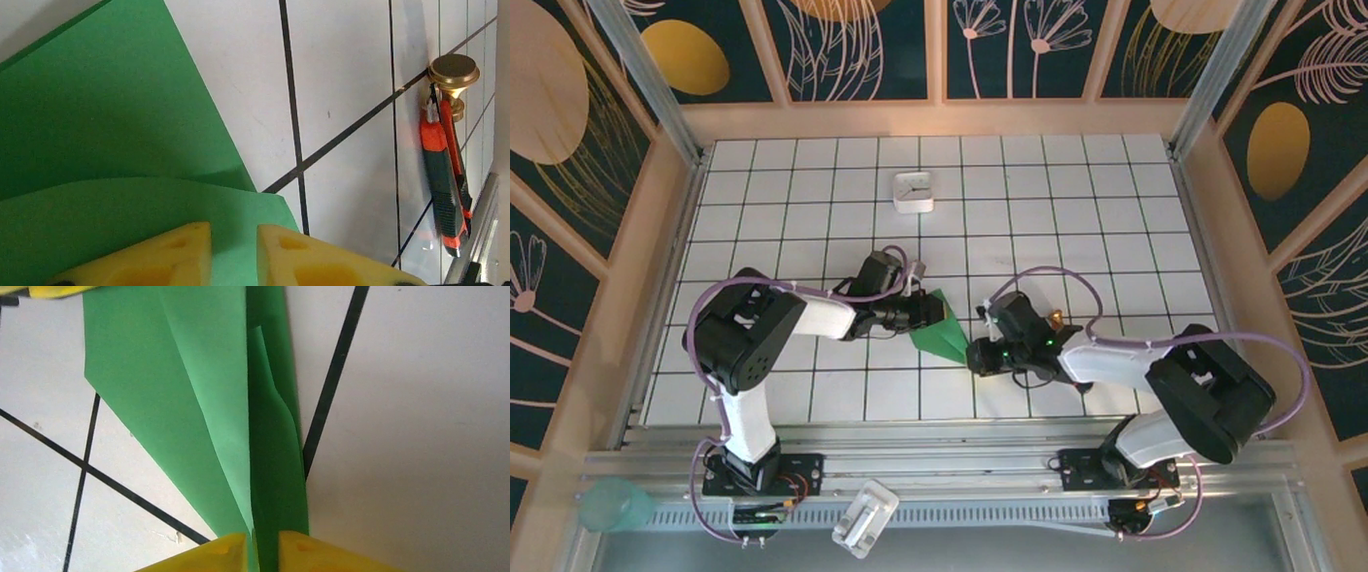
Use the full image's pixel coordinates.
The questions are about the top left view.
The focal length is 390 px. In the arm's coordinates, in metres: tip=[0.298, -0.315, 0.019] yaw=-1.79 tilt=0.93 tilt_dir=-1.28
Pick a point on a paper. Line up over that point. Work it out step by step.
Paper: pixel (91, 120)
Where the gripper would land: (212, 235)
Error right in the image ≈ -0.032 m
Error up in the image ≈ 0.032 m
Image right, in the arm's axes = (cos(yaw), sin(yaw)) = (cos(-1.79), sin(-1.79)) = (-0.217, -0.976)
Image up, in the arm's axes = (-sin(yaw), cos(yaw)) = (0.976, -0.217)
Move = error right × image right + error up × image up = -0.032 × (-0.217, -0.976) + 0.032 × (0.976, -0.217) = (0.038, 0.024) m
New position = tip + move = (0.298, -0.315) + (0.038, 0.024) = (0.336, -0.291) m
Distance to move = √(0.038² + 0.024²) = 0.045 m
Lined up before moving (within 0.02 m)? 0.045 ≥ 0.02, so no
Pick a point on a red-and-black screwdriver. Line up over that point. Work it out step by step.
Red-and-black screwdriver: pixel (446, 179)
Where the gripper would land: (212, 235)
Error right in the image ≈ 0.225 m
Error up in the image ≈ -0.028 m (as if seen from straight overhead; perspective puts the point's pixel above the landing spot)
Image right, in the arm's axes = (cos(yaw), sin(yaw)) = (cos(-1.79), sin(-1.79)) = (-0.217, -0.976)
Image up, in the arm's axes = (-sin(yaw), cos(yaw)) = (0.976, -0.217)
Move = error right × image right + error up × image up = 0.225 × (-0.217, -0.976) + (-0.028) × (0.976, -0.217) = (-0.076, -0.214) m
New position = tip + move = (0.298, -0.315) + (-0.076, -0.214) = (0.222, -0.529) m
Distance to move = √((-0.076)² + (-0.214)²) = 0.227 m
Lined up before moving (within 0.02 m)? 0.227 ≥ 0.02, so no
